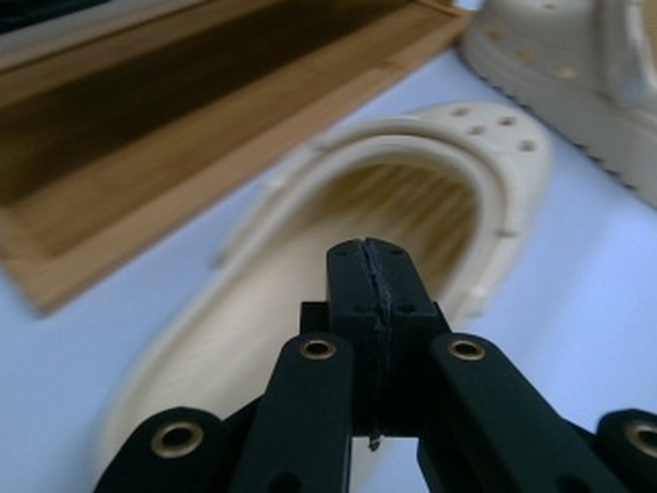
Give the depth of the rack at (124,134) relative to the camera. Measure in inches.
11.4

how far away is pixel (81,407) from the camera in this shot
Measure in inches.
7.2

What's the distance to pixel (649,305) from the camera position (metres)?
0.247

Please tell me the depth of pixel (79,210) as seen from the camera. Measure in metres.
0.245

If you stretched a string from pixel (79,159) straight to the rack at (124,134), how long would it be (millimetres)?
33

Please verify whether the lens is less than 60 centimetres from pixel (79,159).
Yep

